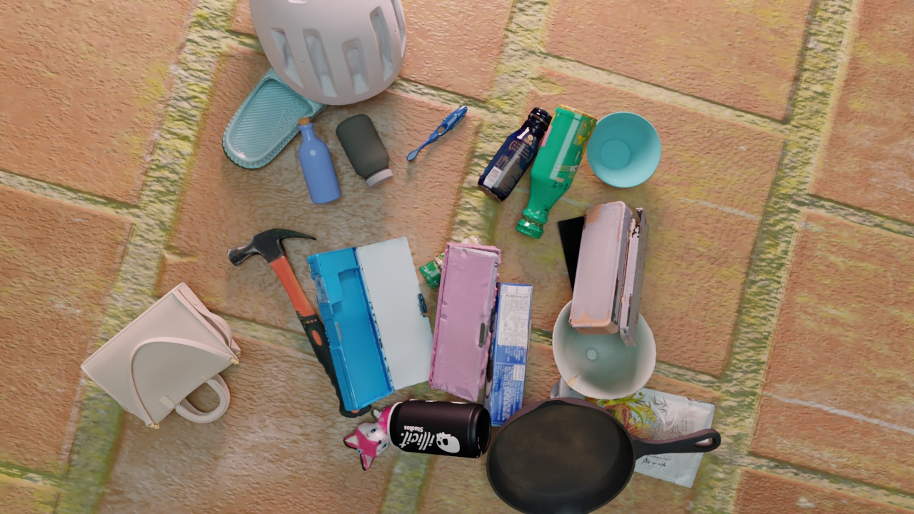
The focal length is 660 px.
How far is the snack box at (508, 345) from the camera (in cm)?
104.7
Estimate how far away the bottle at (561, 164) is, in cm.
103.9
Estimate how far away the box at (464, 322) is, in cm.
100.0
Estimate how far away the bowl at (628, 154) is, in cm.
106.6
